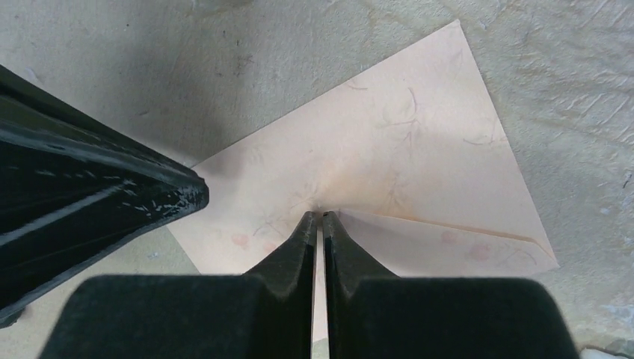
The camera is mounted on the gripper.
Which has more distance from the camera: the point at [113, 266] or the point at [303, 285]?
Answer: the point at [113, 266]
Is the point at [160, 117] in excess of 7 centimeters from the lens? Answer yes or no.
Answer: yes
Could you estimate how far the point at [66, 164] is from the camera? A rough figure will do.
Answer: 9 centimeters
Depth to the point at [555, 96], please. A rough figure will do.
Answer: 12 centimeters
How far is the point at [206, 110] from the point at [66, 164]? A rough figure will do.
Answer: 6 centimeters
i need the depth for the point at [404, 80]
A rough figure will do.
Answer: 13 centimeters
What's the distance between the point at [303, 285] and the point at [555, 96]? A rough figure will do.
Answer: 12 centimeters
